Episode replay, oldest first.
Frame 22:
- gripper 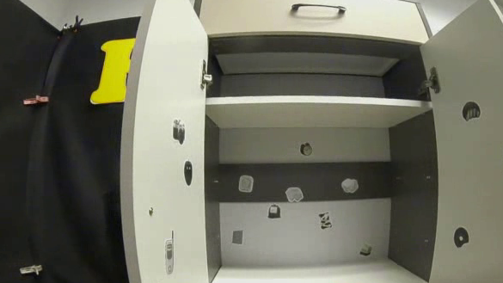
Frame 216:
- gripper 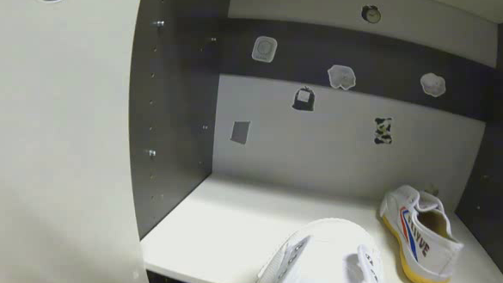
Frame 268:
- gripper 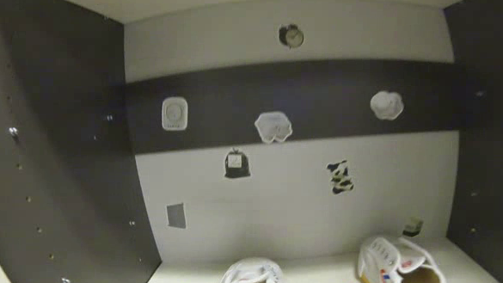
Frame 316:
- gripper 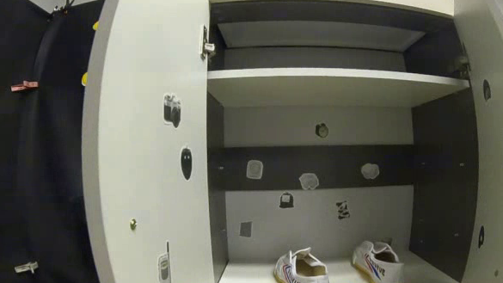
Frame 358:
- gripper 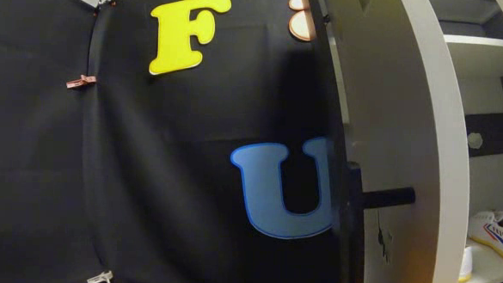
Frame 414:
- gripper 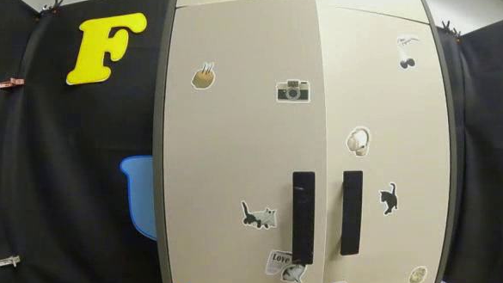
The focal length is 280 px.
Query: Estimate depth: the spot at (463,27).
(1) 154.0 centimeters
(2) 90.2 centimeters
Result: 2
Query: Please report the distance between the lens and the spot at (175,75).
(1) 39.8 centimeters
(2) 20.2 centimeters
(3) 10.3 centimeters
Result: 1
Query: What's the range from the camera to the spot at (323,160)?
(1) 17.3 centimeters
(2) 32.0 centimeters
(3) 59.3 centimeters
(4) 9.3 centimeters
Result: 2
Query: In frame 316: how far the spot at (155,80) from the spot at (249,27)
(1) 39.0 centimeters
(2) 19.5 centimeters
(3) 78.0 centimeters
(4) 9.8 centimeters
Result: 1
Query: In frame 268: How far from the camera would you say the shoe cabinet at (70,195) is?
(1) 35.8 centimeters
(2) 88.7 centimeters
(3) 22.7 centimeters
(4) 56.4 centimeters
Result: 3
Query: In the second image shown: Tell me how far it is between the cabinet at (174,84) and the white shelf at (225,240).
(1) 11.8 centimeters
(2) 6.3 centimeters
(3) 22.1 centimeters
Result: 3
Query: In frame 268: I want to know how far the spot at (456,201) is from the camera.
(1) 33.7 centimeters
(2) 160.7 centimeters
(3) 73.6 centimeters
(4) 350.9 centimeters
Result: 1
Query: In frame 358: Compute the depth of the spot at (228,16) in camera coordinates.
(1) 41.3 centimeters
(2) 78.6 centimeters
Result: 2
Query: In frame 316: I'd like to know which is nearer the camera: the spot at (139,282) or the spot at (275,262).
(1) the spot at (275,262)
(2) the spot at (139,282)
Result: 2
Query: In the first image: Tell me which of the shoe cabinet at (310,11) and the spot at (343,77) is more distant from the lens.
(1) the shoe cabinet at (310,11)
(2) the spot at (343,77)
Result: 2
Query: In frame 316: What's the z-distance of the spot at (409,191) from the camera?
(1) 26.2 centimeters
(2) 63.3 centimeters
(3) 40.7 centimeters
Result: 2
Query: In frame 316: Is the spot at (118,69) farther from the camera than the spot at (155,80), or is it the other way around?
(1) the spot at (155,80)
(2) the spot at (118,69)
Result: 1
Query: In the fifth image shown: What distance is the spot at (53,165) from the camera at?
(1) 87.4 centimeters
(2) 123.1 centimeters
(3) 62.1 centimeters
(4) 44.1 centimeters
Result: 3
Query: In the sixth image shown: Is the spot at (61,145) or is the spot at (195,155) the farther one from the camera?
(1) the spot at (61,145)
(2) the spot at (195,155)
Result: 1
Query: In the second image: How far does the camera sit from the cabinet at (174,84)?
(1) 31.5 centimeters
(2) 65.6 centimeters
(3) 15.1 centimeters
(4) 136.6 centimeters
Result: 1
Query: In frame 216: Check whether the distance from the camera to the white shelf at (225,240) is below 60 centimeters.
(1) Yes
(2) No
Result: 1
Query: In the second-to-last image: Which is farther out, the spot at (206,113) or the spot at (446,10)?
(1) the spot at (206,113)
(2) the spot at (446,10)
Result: 1
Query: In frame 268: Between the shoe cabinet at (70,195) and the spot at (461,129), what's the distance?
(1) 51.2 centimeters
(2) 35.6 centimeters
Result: 1
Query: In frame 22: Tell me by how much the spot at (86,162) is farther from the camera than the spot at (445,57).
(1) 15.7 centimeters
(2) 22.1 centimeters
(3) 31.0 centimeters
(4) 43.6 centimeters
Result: 4
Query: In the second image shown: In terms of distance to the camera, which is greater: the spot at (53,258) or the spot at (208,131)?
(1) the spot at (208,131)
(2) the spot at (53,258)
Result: 1
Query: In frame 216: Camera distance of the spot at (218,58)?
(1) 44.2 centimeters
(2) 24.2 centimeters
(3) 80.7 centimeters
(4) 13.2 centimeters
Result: 1
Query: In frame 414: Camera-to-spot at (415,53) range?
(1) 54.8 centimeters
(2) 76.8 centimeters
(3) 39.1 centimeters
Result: 3
